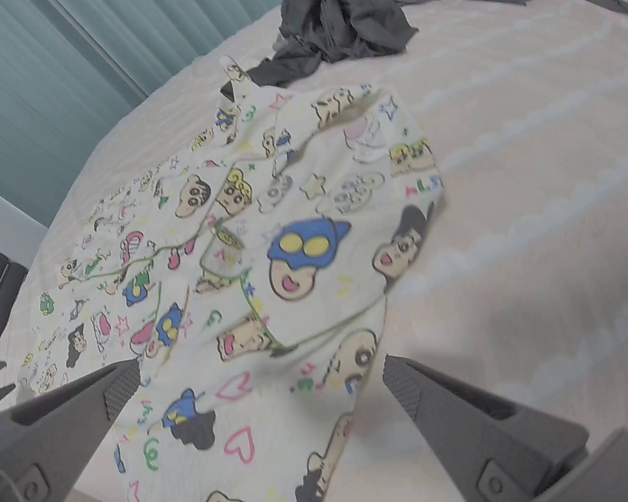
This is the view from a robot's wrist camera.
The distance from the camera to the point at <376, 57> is 30.3 cm.
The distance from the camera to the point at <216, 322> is 17.3 cm.
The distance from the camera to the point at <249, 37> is 70.6 cm.
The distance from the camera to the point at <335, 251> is 14.6 cm.
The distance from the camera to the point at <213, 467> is 12.8 cm.
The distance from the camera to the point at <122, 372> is 6.9 cm.
